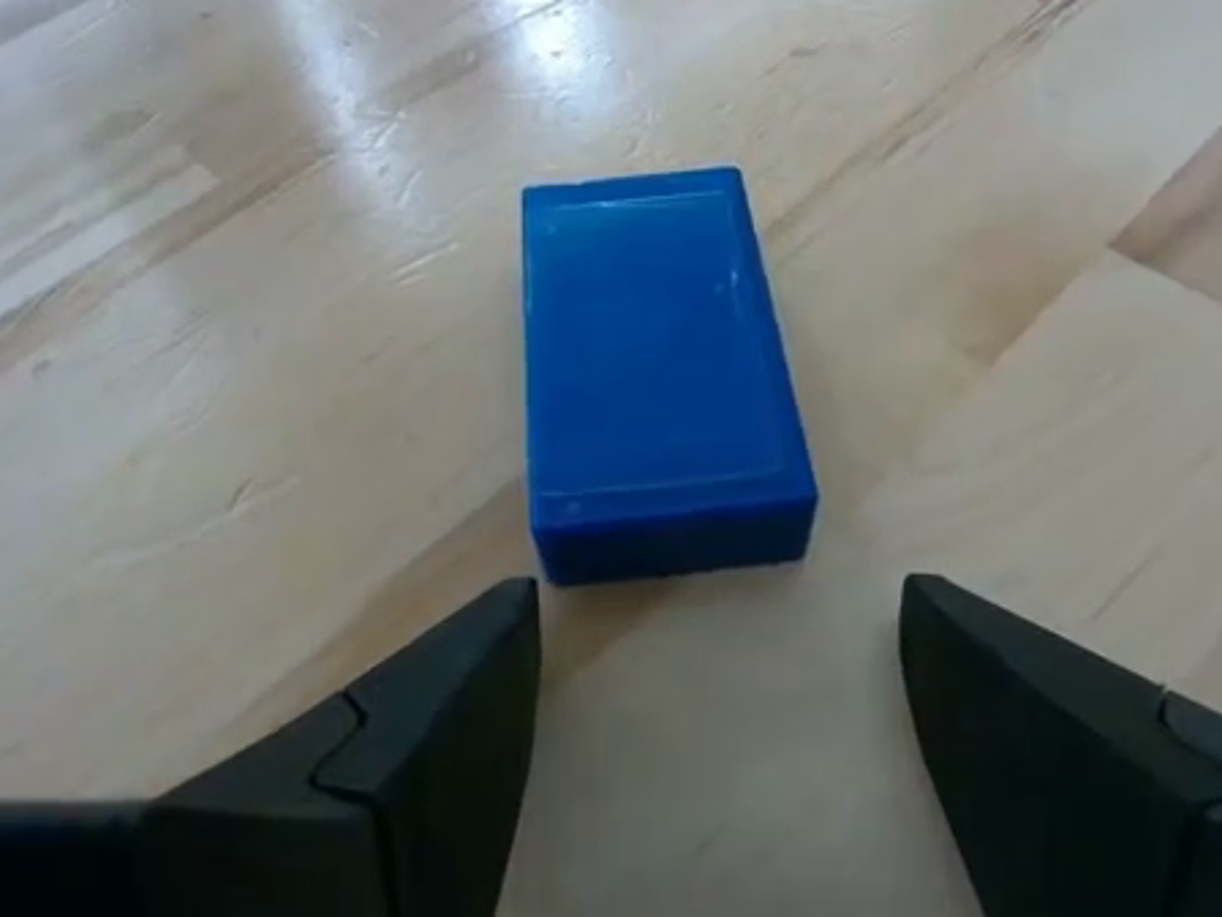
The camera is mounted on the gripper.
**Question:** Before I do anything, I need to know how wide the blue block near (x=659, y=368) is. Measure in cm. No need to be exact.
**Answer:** 3 cm.

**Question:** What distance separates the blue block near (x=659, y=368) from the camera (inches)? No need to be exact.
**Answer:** 4 in.

